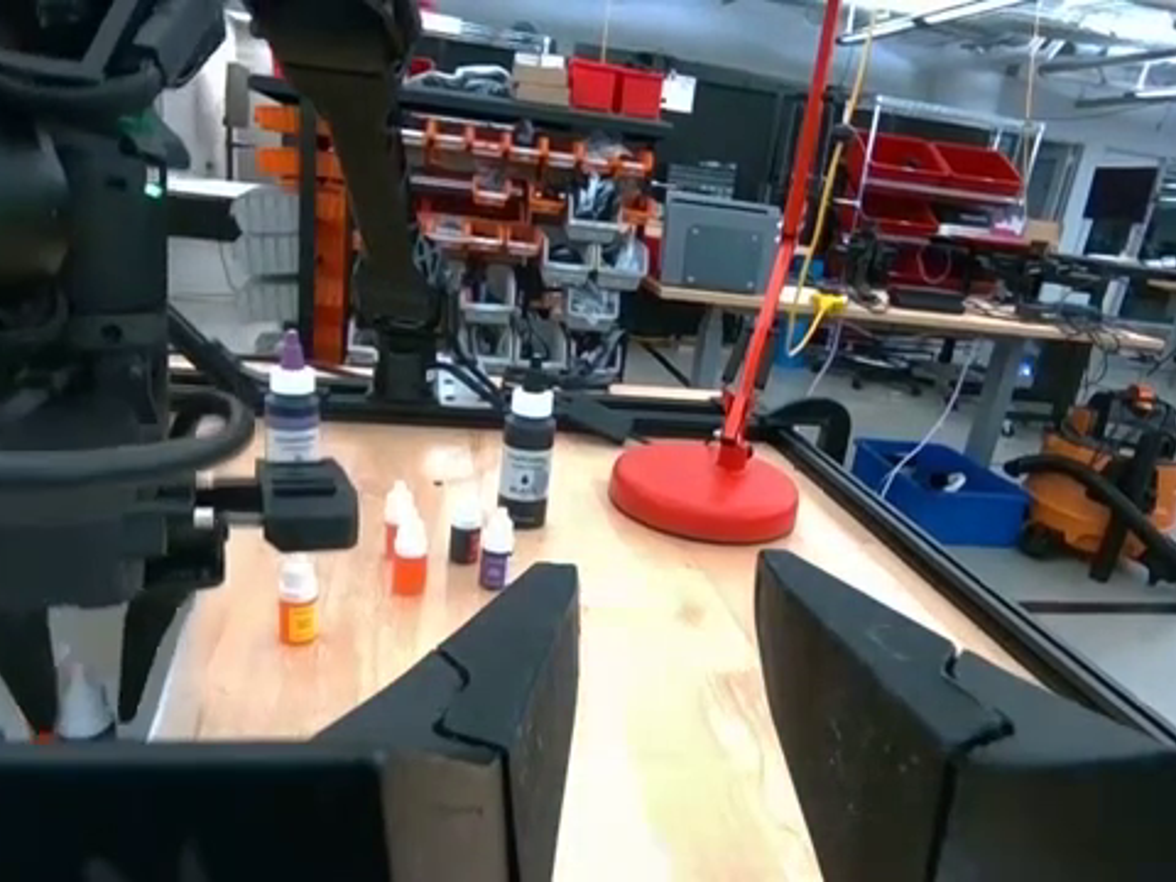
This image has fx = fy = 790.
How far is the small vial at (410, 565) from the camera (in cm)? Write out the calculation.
True span ~ 4.4 cm
Endpoints: (410, 518), (410, 596)
Span in pixels = 596 - 518 = 78 px
Depth = focal length * true span / span in pixels = 790 * 4.4 / 78 = 44.6 cm
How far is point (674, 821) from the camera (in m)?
0.310
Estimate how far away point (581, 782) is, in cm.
32.5
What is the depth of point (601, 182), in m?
2.421
